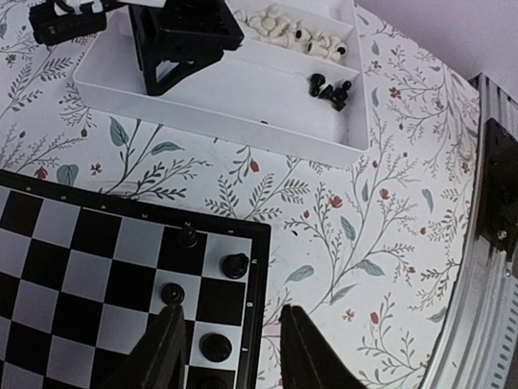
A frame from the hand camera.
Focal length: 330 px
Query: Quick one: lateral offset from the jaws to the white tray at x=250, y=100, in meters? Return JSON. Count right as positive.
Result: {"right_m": 0.016}
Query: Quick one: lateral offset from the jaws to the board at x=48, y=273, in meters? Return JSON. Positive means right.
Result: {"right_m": -0.129}
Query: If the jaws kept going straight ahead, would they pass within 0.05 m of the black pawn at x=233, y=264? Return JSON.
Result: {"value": false}
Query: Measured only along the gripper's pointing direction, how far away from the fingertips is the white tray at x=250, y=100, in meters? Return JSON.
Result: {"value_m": 0.242}
